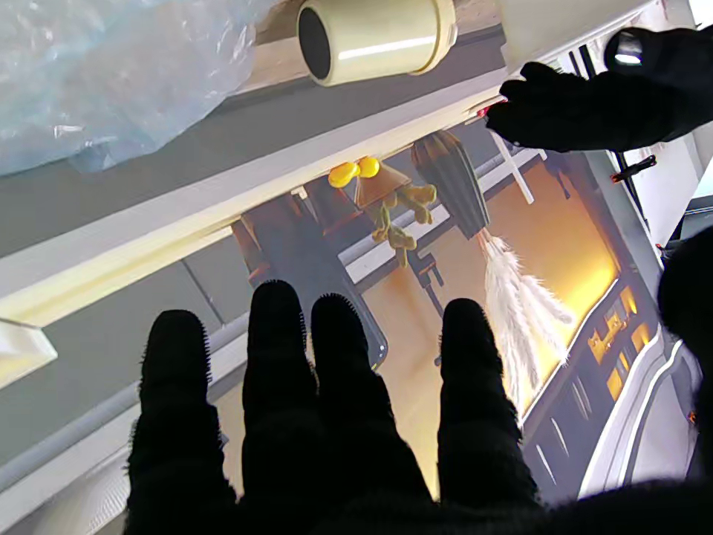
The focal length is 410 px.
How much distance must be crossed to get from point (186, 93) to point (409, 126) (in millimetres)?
386

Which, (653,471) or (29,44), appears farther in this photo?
(653,471)

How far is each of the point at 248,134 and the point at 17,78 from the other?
265 millimetres

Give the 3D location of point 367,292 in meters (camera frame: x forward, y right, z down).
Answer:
(0.556, 0.015, 0.034)

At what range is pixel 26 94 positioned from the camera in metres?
0.292

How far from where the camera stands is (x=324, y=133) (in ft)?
1.889

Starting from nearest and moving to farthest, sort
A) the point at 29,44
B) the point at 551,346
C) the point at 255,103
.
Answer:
the point at 29,44 < the point at 255,103 < the point at 551,346

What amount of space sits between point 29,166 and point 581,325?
93.1 centimetres

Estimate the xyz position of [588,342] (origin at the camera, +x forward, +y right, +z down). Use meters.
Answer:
(0.845, 0.491, 0.158)

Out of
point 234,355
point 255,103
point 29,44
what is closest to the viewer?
point 29,44

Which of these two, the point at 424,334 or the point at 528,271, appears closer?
the point at 424,334

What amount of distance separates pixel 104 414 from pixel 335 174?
38.5 centimetres

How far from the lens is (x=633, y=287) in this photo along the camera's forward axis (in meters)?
1.004

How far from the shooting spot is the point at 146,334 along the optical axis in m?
0.409

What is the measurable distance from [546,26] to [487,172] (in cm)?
35.7

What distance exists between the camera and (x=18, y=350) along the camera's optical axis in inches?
14.02

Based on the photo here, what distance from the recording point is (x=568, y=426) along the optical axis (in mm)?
751

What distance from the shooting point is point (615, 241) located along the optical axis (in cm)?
99.4

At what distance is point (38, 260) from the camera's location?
0.377 meters

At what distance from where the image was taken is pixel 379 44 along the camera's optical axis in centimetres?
36.2

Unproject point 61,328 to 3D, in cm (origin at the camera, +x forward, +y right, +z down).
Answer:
(37.6, -27.1, 5.6)

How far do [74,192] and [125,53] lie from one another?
171 mm

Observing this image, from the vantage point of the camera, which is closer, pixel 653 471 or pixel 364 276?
pixel 364 276
